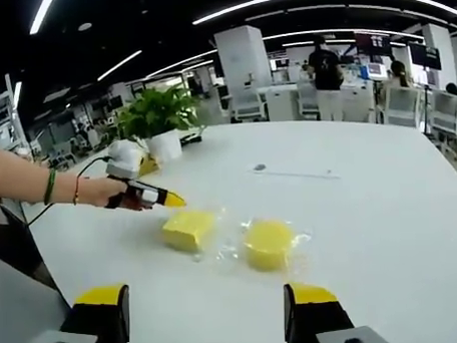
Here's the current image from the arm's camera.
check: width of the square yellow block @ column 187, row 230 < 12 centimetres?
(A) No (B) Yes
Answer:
(B) Yes
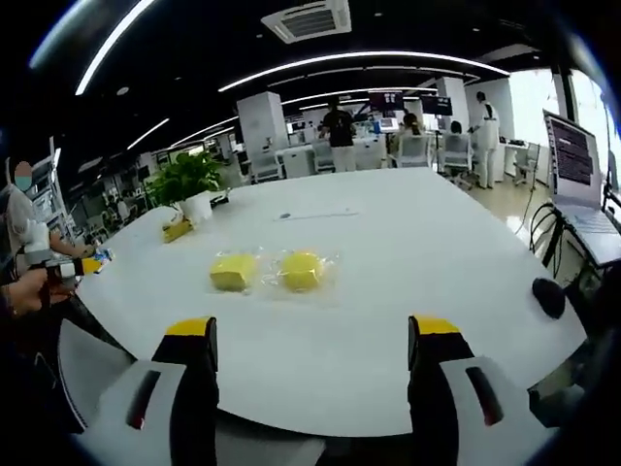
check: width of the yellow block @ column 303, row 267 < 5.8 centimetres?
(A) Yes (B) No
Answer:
(B) No
